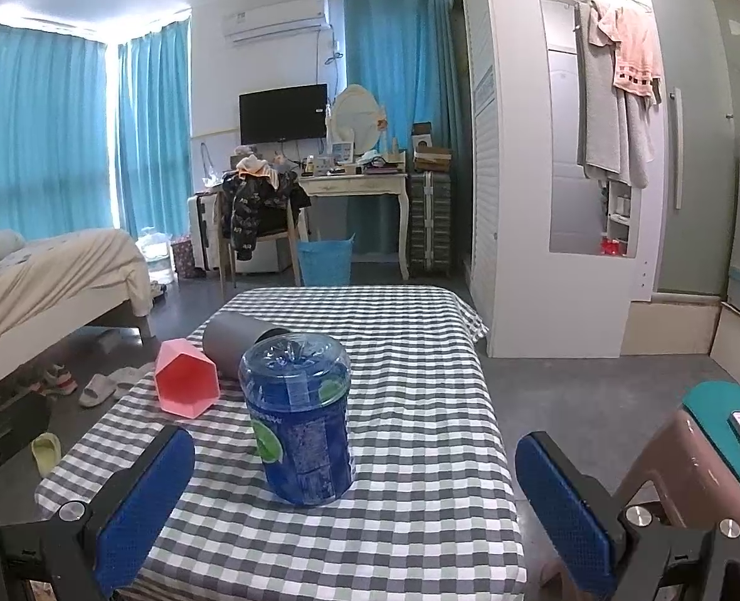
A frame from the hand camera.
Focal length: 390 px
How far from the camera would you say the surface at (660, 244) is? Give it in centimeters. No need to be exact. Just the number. 127
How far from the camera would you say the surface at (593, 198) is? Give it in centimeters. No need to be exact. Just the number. 125
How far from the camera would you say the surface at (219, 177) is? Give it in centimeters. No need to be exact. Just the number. 295
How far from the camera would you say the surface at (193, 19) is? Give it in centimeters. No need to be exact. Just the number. 254
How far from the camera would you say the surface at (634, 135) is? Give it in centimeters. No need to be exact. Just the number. 108
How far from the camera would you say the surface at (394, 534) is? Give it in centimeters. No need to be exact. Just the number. 22
